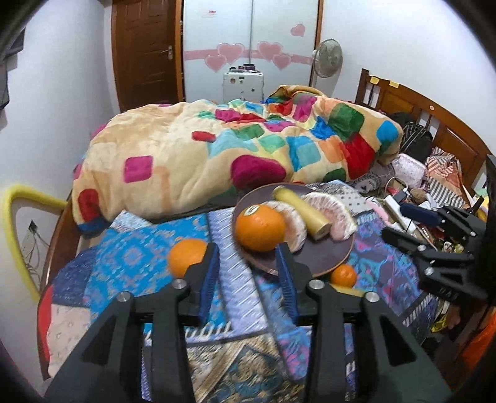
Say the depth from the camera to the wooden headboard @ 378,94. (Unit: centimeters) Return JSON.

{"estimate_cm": 111.7}

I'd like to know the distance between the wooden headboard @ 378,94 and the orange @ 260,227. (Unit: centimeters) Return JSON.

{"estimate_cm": 164.0}

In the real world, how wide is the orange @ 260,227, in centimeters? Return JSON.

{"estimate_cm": 6.6}

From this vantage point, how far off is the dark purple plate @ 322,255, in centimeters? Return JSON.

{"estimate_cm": 25.5}

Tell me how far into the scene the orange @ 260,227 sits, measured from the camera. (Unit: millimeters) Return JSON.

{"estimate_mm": 234}

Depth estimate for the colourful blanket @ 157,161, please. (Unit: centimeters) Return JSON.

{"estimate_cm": 47.8}

